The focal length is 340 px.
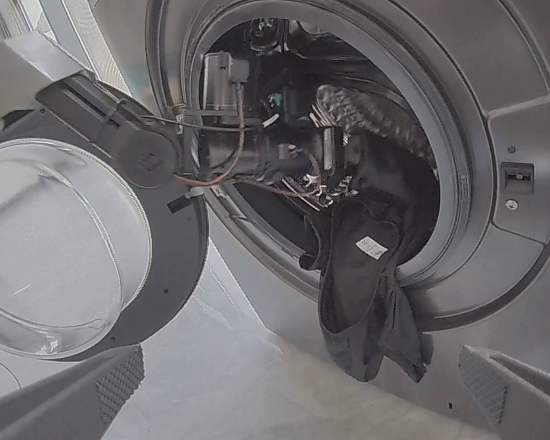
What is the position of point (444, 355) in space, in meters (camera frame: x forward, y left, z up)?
(0.361, -0.194, -0.162)

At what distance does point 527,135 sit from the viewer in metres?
0.165

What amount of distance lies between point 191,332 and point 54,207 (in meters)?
0.564

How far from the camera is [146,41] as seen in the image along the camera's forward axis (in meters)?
0.351

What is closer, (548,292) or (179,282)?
(548,292)

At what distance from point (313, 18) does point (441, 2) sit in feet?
0.292

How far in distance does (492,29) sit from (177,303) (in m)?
0.526

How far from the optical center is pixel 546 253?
199mm

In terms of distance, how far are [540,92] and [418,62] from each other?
74mm

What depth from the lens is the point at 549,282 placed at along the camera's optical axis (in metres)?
0.209

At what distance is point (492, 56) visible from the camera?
0.150 m

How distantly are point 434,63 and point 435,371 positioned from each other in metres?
0.380

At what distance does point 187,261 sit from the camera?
0.499 m

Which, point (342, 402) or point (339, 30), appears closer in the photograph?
point (339, 30)

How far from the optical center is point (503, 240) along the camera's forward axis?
222mm

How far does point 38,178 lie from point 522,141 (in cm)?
48.3

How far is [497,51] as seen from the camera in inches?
5.75

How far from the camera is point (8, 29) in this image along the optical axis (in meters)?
2.568

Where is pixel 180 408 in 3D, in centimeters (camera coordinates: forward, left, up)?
(68.5, 20.4, -40.7)

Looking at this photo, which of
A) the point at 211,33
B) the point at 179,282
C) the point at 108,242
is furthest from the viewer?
the point at 179,282

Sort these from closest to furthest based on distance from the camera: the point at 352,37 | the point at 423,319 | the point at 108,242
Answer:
1. the point at 352,37
2. the point at 423,319
3. the point at 108,242

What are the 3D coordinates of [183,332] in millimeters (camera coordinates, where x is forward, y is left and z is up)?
(870, 238, -296)
